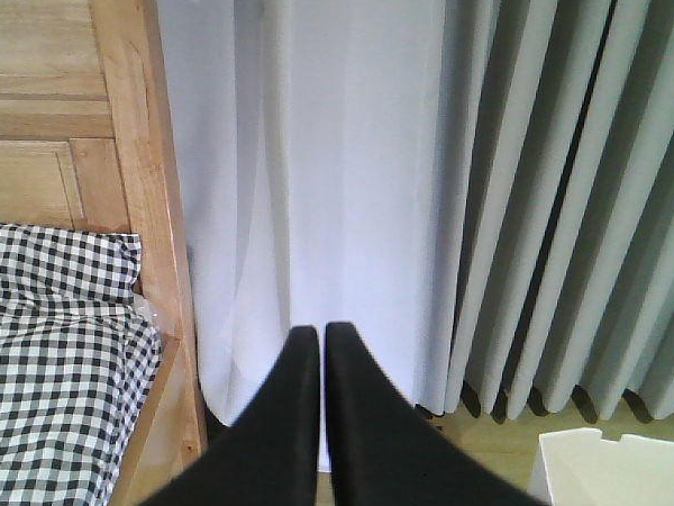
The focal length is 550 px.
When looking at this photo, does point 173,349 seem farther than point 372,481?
Yes

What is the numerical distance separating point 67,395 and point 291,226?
379 millimetres

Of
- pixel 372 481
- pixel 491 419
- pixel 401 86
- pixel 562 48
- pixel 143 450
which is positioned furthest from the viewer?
pixel 491 419

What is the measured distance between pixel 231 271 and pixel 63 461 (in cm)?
42.3

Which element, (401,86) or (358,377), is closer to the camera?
(358,377)

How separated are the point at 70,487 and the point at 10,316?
254 millimetres

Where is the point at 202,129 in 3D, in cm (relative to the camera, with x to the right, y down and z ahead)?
(-21.1, -19.4, 86.2)

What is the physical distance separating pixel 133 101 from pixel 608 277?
931mm

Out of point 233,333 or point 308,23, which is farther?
point 233,333

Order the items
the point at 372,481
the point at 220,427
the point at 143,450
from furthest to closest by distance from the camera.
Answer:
the point at 220,427
the point at 143,450
the point at 372,481

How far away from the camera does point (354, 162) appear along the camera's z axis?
87.1 centimetres

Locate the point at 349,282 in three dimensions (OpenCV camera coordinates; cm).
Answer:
(2.3, 5.3, 99.5)

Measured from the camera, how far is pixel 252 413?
8.5 centimetres

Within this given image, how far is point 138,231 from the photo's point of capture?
80.1 centimetres

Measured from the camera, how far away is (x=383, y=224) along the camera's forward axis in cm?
93.9

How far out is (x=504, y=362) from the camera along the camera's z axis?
1235 millimetres

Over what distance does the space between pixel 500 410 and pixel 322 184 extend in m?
0.794

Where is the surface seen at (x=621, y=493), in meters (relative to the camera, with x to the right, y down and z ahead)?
(0.432, 0.363, 0.885)

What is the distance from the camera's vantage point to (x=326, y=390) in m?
0.109

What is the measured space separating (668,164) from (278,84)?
723mm

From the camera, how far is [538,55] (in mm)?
850

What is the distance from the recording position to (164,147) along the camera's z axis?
2.463 ft

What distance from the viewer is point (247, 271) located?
3.102 ft
